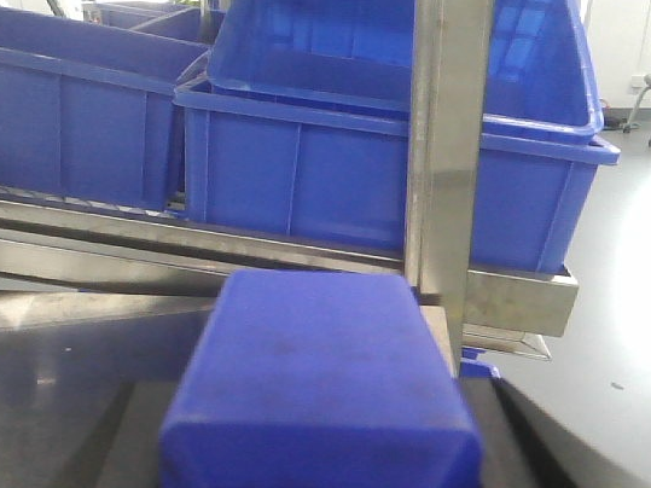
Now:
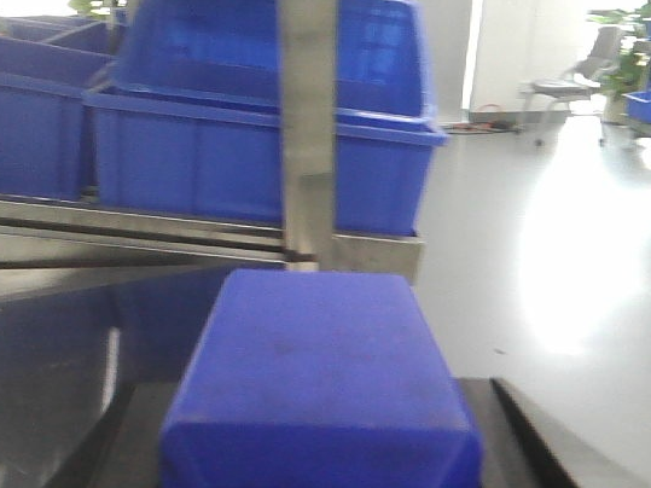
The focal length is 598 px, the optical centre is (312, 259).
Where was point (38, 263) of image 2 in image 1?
[120, 288]
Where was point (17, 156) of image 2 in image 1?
[100, 160]
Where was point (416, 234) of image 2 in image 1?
[567, 273]
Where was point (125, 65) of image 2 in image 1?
[220, 58]
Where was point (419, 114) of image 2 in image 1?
[583, 123]
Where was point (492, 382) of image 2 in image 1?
on the gripper
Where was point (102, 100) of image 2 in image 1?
[194, 99]
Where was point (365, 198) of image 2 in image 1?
[505, 225]
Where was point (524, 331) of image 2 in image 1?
[644, 362]
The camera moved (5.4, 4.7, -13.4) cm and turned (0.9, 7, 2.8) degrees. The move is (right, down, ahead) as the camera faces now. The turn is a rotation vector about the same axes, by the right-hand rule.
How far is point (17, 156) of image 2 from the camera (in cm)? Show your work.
In image 1: (100, 160)
Lens distortion: small
Corrected for the turn = (100, 160) rotated by (-0.9, -7, -2.8) degrees = (10, 177)
Disparity in y = 177 - 156 = 21 px
Pixels from centre = 177 - 259 = -82 px
Depth = (focal length · move down - pixels from centre · move ahead) / disparity = (598 · 4.7 - (-82) · (-13.4)) / 21 = (2810.6 - 1098.8) / 21 = 1711.8 / 21 = 81.5 cm
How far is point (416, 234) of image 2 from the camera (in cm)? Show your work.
In image 1: (567, 273)
Lens distortion: small
Corrected for the turn = (567, 273) rotated by (-0.9, -7, -2.8) degrees = (485, 271)
Disparity in x = 485 - 416 = 69 px
Pixels from centre = 485 - 312 = 173 px
Depth = (focal length · move right - pixels from centre · move ahead) / disparity = (598 · 5.4 - 173 · (-13.4)) / 69 = (3229.2 - (-2318.2)) / 69 = 5547.4 / 69 = 80.4 cm
